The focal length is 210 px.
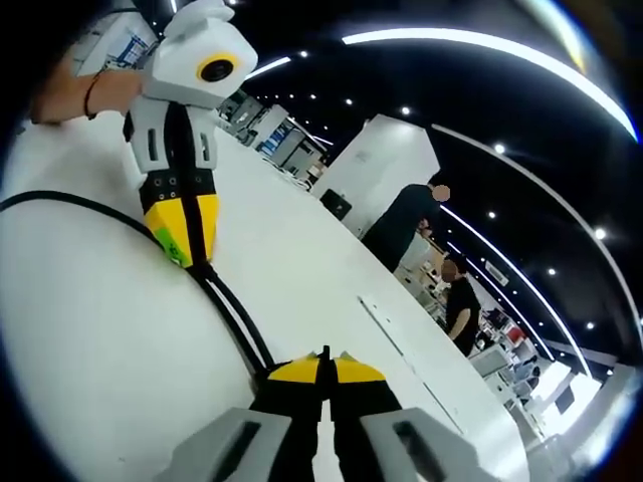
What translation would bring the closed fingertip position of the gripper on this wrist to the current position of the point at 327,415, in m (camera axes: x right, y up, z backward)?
(-0.010, -0.048, 0.019)

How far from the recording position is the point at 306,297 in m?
0.227

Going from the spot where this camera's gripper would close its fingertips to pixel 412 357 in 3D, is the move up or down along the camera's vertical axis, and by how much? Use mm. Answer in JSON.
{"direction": "down", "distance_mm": 105}

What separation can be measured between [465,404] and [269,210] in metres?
0.545

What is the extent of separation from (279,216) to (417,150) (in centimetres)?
277.9

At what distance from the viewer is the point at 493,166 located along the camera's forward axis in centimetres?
207.2

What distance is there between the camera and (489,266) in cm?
411.8

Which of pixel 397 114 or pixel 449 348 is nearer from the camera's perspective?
pixel 449 348

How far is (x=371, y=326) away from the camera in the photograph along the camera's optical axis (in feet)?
0.919

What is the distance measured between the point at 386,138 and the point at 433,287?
2.123m

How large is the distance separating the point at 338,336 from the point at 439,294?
2276mm

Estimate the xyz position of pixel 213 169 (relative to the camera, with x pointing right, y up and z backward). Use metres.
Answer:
(-0.086, 0.067, -0.139)

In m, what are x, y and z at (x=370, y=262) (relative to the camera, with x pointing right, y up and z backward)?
(0.164, -0.025, -0.746)

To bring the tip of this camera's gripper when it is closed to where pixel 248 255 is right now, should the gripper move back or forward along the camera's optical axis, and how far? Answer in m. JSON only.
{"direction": "forward", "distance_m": 0.084}

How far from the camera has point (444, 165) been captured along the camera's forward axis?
307.7 centimetres

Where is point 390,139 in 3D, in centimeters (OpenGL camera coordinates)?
(91.8, 162.8, -252.8)

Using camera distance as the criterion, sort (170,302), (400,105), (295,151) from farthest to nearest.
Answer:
(295,151) → (400,105) → (170,302)

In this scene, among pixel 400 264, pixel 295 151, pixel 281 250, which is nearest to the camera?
pixel 281 250

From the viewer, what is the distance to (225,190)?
31.3 centimetres

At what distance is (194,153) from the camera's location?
0.392 ft

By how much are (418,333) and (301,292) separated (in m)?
0.331

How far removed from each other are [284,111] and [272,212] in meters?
5.866

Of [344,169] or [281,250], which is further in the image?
[344,169]

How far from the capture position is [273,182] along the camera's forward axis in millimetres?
714

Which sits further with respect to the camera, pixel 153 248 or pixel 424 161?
pixel 424 161

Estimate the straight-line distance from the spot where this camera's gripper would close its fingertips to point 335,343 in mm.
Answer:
67

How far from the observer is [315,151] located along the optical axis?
483.5 cm
